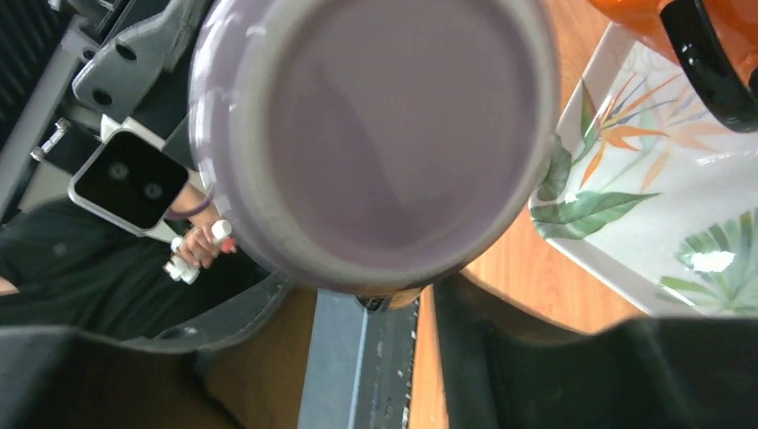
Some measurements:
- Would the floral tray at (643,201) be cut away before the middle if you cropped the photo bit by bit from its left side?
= no
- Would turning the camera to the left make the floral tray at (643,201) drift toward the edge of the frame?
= yes
